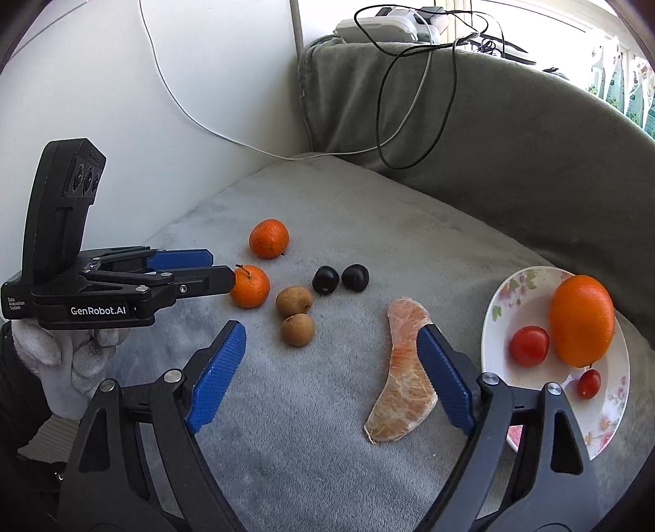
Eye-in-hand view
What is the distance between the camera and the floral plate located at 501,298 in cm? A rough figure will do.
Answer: 16 cm
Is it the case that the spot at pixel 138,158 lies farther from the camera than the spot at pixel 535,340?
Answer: Yes
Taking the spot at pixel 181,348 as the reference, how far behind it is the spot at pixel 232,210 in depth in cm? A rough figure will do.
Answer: 14 cm
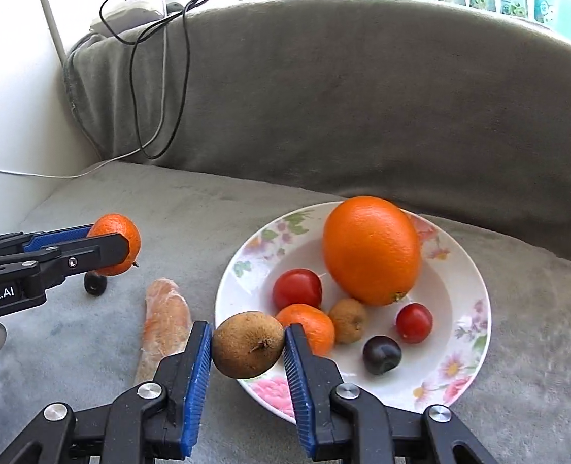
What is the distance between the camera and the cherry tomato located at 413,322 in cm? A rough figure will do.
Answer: 18 cm
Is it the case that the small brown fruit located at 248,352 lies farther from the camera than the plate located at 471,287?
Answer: No
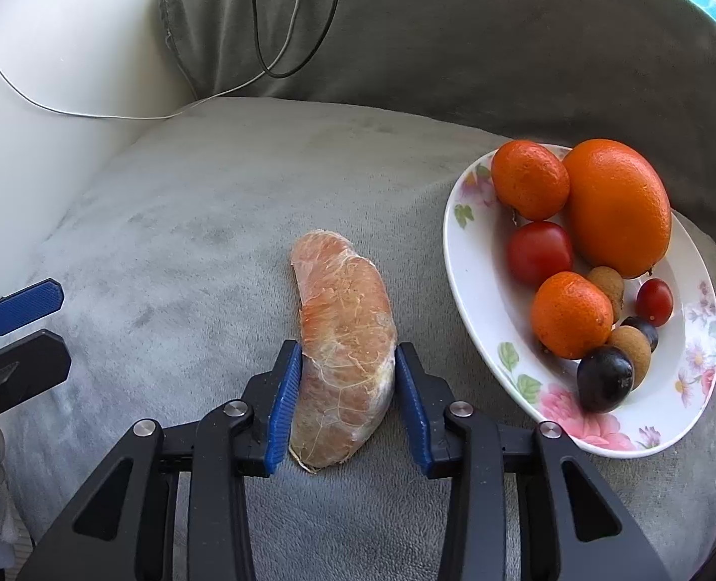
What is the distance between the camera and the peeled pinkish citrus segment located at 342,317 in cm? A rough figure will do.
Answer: 12 cm
